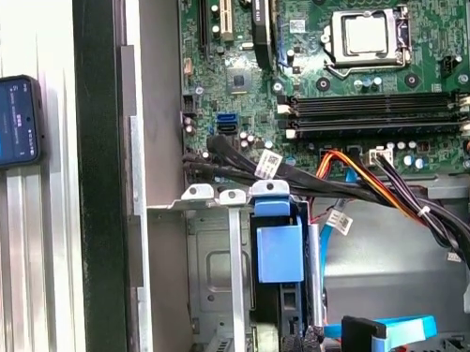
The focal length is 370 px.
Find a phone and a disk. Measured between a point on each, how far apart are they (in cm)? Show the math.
Phone: at (7, 122), depth ~ 32.2 cm
Disk: at (279, 255), depth ~ 17.3 cm
Difference across the image ~ 25.8 cm
Depth difference = 32.2 - 17.3 = 14.9 cm
Straight-line distance = sqrt(difference across the image**2 + depth difference**2) = sqrt(25.8**2 + 14.9**2) = 29.8 cm
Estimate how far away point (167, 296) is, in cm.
25.8
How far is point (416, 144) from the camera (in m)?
0.303
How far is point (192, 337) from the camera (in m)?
0.317
